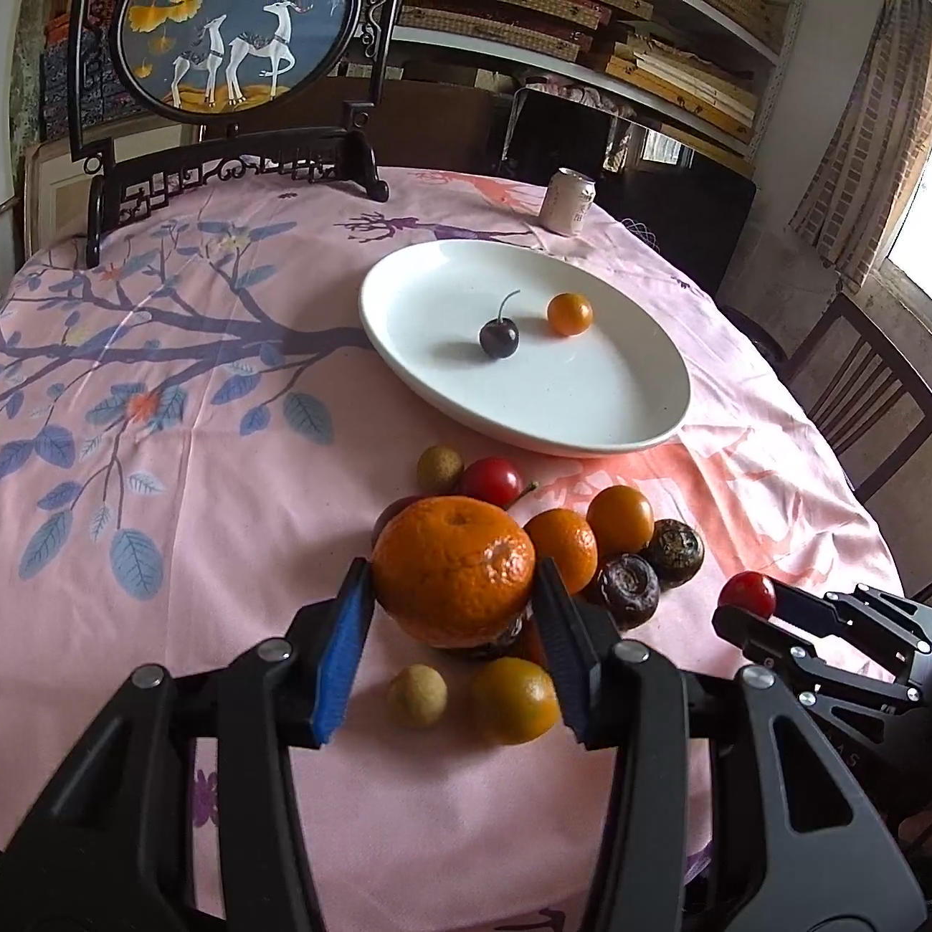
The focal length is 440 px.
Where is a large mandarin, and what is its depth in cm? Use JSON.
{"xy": [453, 568], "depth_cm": 10.3}
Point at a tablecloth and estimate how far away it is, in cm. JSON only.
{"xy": [92, 574], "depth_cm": 15.4}
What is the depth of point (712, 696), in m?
0.07
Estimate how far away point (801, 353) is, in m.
0.70
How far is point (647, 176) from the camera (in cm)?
108.7
